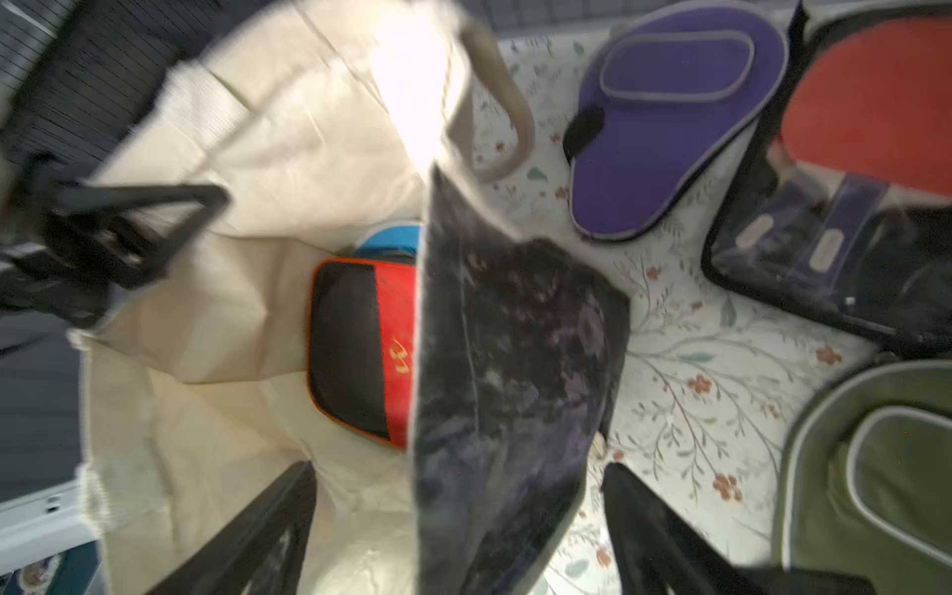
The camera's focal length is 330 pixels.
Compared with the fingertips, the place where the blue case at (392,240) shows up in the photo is higher.
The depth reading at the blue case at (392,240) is 316 mm.
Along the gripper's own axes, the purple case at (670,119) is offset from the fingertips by 221 mm right, 83 mm up and 337 mm forward.
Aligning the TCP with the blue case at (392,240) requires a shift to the left.
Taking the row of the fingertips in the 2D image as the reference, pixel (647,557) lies below it.
